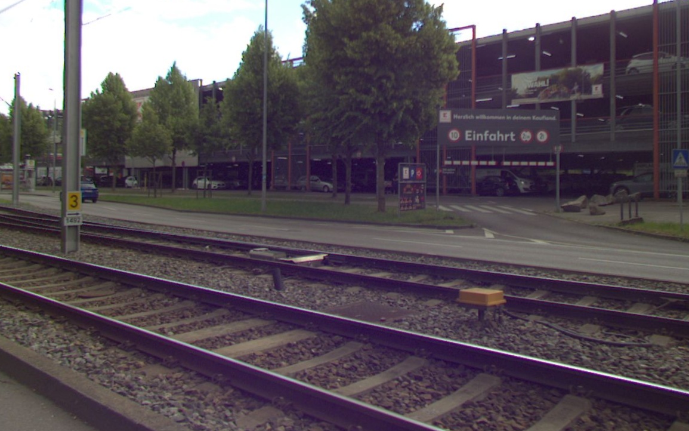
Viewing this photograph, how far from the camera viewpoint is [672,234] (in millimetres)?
18126

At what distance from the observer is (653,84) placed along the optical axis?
3320 centimetres

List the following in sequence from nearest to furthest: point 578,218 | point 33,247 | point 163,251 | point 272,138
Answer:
point 163,251, point 33,247, point 578,218, point 272,138

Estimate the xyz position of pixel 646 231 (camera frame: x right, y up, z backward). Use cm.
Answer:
(969, -50, -1904)

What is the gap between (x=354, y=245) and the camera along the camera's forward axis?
13960 mm

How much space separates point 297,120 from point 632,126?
19898 millimetres

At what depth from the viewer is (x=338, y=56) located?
84.0 ft

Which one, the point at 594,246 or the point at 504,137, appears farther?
the point at 504,137

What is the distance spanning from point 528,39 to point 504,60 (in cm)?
637

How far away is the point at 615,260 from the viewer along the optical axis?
11903 millimetres

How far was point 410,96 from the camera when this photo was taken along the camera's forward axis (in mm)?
25684

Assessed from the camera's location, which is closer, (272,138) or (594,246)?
(594,246)

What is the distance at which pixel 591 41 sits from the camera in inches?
1567

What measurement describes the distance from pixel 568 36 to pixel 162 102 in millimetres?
32450

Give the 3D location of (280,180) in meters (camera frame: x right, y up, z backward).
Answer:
(-5.85, 3.12, -54.54)

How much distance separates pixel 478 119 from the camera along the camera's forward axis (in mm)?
26499

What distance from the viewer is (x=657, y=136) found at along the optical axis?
3323 centimetres

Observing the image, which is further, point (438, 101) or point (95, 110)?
point (95, 110)

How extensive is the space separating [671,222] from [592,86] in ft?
61.0

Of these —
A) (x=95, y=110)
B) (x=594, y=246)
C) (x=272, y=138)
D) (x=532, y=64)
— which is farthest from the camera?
(x=95, y=110)

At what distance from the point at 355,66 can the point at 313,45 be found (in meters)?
2.16

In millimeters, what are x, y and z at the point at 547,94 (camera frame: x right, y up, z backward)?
(13001, 7519, -37376)

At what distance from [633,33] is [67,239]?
36.7 meters
